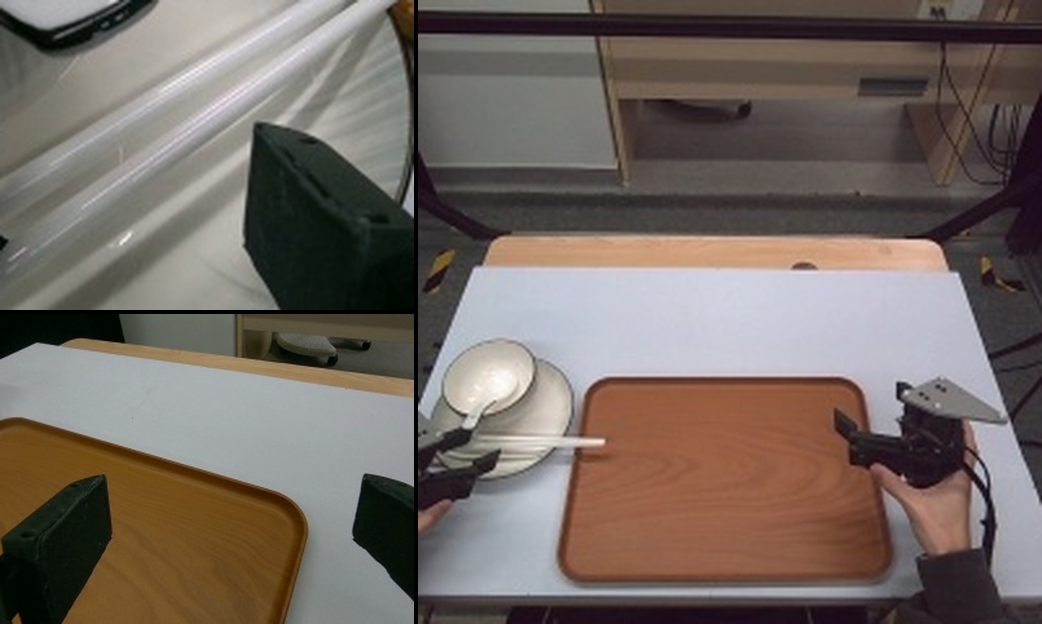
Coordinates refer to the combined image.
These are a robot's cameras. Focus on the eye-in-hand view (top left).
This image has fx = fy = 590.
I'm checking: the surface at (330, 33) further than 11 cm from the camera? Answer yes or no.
yes

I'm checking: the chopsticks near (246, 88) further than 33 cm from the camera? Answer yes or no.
no

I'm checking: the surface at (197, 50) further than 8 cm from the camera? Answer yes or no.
yes

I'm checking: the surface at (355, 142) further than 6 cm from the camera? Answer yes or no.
yes

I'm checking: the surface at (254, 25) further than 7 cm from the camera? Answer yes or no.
yes

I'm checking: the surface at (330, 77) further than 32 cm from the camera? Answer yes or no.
no

